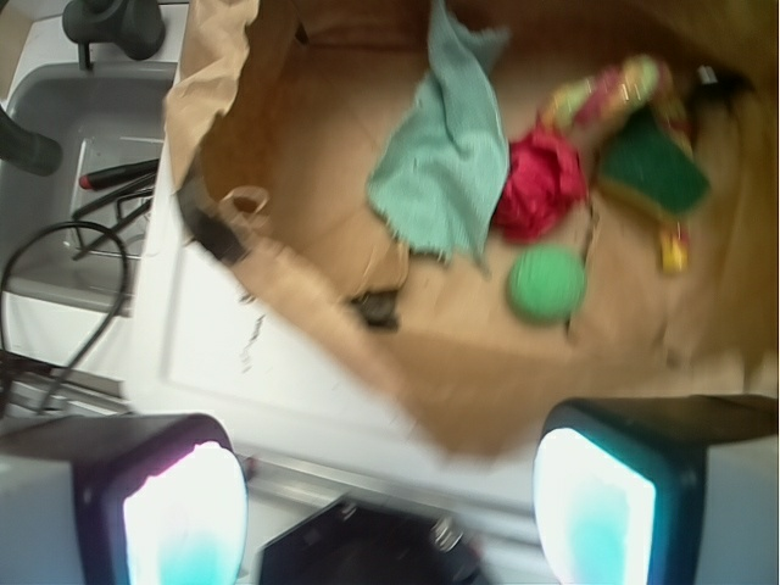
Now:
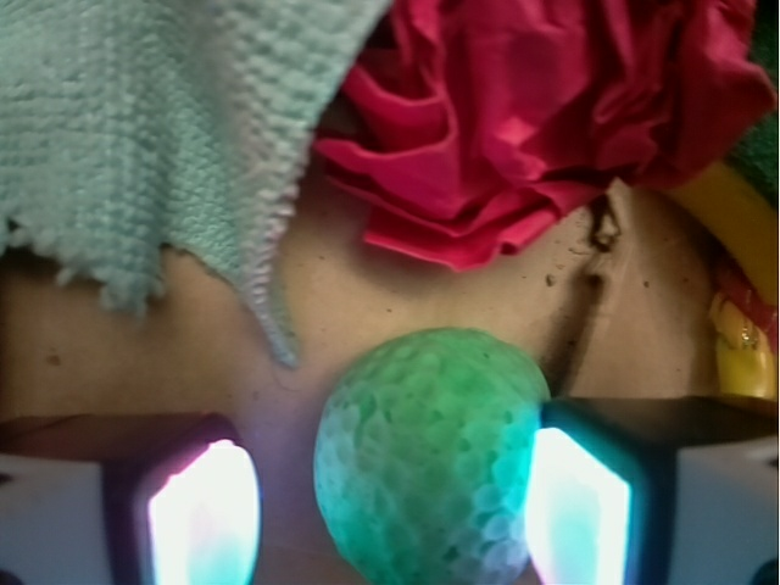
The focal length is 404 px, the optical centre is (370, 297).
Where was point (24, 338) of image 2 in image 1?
[417, 280]
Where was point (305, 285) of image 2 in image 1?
[489, 254]
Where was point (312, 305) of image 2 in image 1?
[492, 259]
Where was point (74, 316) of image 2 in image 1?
[429, 272]
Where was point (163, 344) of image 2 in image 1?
[453, 276]
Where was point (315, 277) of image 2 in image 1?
[491, 251]
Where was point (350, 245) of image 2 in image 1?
[501, 239]
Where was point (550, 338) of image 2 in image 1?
[582, 257]
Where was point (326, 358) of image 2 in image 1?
[499, 275]
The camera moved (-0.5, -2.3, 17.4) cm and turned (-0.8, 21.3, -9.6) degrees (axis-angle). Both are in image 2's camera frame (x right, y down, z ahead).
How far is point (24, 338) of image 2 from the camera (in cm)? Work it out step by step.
Match in image 1: (417, 280)
Lens distortion: too large to triangulate
Estimated depth: about 5.9 cm
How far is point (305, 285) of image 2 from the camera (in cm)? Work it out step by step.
Match in image 1: (489, 254)
Lens distortion: small
With the camera's turn undone = (489, 254) rotated by (0.8, -21.3, 9.6) degrees = (342, 257)
Disparity in x = 342 - 305 = 37 px
Pixels from centre = 342 - 370 = -28 px
Depth = (focal length * move right - pixels from centre * move ahead) / disparity = (404 * (-0.5) - (-28) * 17.4) / 37 = (-202 - (-487.2)) / 37 = 285.2 / 37 = 7.7 cm
